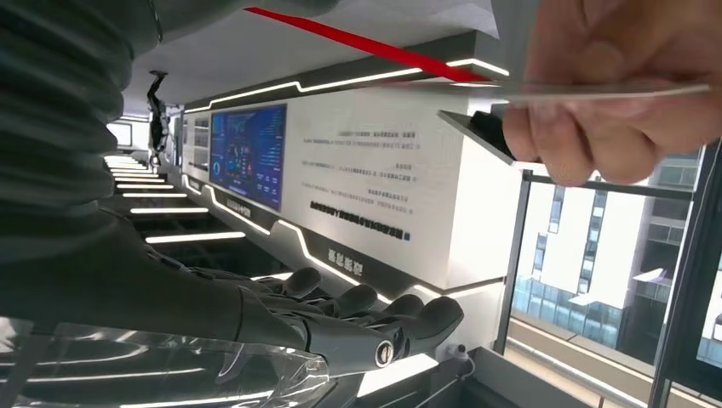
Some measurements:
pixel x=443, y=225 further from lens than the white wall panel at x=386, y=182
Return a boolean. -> False
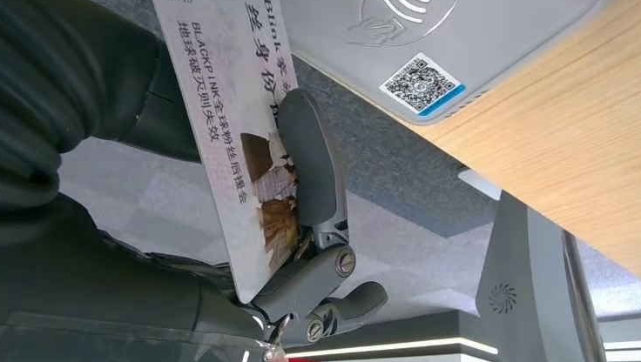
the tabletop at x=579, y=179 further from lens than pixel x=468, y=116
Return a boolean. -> True
